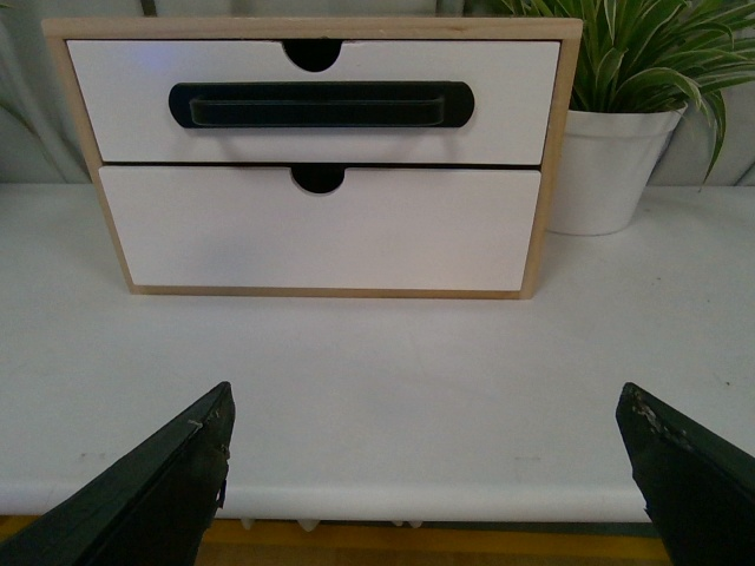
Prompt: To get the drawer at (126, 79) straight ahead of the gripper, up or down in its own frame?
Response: up

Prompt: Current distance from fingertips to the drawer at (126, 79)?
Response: 0.319 m

